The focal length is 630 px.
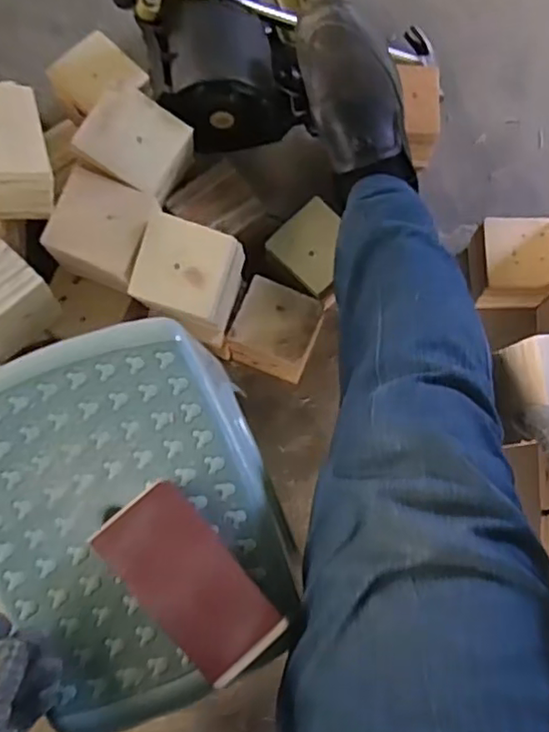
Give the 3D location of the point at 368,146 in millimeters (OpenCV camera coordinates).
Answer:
(112, -248, 754)

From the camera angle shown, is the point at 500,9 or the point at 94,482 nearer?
the point at 94,482

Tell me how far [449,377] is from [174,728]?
56.4 centimetres

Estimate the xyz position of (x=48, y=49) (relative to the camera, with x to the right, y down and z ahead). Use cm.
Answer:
(-30.3, -42.7, 98.2)

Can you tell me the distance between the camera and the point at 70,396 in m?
0.537

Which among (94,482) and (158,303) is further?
(158,303)

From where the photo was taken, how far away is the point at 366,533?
43.2 cm

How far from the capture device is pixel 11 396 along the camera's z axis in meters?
0.541

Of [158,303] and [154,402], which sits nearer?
[154,402]

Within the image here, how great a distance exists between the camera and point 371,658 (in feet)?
1.303

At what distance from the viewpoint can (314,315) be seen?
78.5 cm

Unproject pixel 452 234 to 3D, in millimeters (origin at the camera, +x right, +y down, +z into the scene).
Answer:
(256, -184, 898)

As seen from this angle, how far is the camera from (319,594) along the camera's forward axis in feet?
1.469

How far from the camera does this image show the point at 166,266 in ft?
2.329

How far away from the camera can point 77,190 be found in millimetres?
744

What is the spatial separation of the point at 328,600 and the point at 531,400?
0.259m

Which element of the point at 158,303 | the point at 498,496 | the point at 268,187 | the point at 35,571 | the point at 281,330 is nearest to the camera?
the point at 498,496

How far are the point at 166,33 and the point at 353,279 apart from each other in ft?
1.124

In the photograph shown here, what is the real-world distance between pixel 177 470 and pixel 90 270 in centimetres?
31.6

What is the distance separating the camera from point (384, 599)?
410mm

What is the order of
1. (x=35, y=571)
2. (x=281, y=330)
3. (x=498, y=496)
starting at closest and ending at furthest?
(x=498, y=496)
(x=35, y=571)
(x=281, y=330)

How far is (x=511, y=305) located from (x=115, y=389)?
532mm

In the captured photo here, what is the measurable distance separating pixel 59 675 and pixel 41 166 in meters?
0.492
